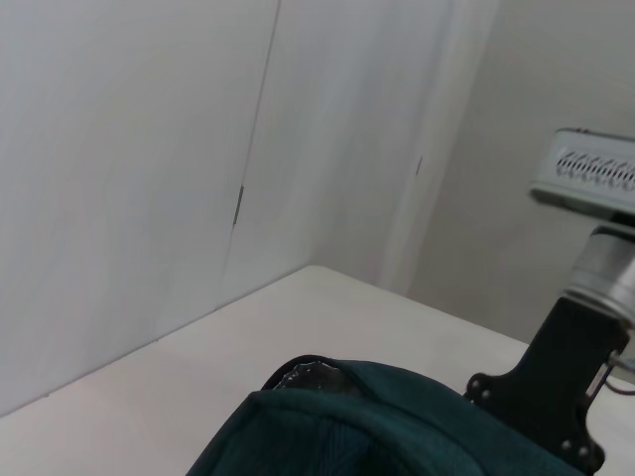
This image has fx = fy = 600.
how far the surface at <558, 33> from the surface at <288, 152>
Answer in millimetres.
1045 mm
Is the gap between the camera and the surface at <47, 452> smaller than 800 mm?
yes
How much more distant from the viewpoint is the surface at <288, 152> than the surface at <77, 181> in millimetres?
273 mm
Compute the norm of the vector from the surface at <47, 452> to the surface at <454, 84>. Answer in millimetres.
1141 mm
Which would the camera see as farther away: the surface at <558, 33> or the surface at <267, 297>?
the surface at <558, 33>
